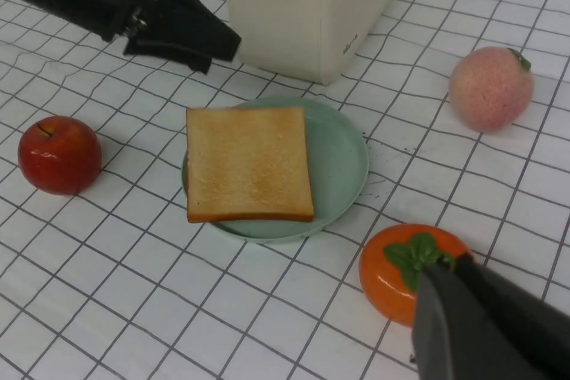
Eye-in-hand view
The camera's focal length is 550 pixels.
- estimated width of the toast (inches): 5
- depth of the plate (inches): 22
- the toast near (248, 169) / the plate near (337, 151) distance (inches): 4
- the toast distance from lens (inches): 21
